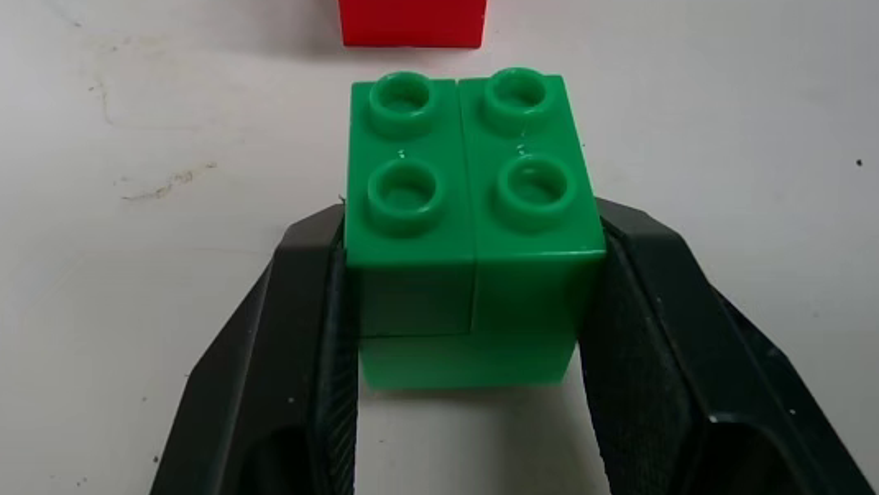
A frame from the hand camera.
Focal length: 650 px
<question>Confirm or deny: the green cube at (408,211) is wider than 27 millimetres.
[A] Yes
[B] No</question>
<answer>B</answer>
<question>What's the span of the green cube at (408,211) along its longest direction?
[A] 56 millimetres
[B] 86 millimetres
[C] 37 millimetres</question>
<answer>C</answer>
